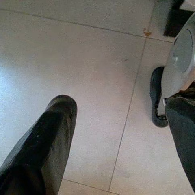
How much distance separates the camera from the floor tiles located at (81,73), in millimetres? 566 mm
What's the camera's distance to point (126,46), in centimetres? 53 cm
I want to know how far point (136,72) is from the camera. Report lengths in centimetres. 54 cm
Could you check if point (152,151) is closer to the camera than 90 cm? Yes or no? yes
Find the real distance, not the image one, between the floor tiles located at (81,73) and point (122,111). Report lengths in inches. 8 in
